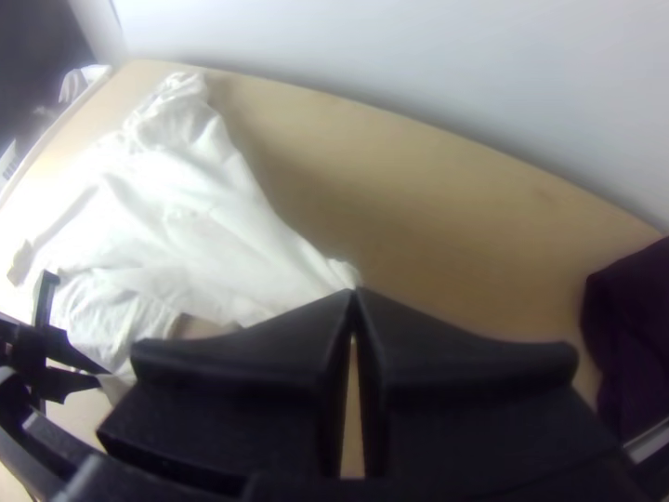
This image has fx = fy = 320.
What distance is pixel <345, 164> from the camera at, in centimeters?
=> 34.3 cm.
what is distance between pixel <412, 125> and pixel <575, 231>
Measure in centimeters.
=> 23.5 cm.
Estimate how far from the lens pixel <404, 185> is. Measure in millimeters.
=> 323 mm.
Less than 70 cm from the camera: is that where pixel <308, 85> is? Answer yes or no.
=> Yes.
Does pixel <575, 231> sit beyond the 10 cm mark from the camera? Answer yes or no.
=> Yes.
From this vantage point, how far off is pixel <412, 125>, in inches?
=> 14.3 in.
